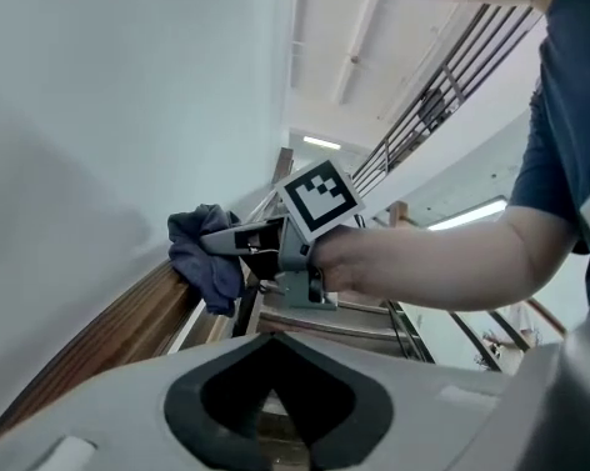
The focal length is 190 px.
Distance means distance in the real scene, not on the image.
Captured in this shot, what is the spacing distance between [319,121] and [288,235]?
5.183 meters

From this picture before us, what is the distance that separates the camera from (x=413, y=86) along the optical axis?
328.1cm

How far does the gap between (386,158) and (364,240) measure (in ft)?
9.481

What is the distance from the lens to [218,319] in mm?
376

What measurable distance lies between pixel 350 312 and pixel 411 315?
222.8 centimetres

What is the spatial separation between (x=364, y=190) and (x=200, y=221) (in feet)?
11.355

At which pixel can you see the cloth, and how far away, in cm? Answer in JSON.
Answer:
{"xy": [200, 251], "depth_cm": 20.6}

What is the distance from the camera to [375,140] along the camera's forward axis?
4.396 metres

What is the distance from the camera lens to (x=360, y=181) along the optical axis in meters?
3.445

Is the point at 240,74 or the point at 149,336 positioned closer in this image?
the point at 149,336

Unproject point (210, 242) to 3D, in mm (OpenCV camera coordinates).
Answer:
(-97, 8, 205)

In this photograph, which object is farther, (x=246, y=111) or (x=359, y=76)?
(x=359, y=76)

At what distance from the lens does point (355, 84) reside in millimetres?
3722

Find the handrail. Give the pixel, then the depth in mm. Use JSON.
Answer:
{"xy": [115, 329], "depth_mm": 100}

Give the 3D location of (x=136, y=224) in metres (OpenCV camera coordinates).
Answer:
(-0.196, -0.016, 0.190)

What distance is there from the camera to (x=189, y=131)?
0.851 ft

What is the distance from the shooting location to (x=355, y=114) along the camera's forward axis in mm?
4412

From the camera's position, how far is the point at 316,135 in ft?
14.523

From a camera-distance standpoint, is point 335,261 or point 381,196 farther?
point 381,196
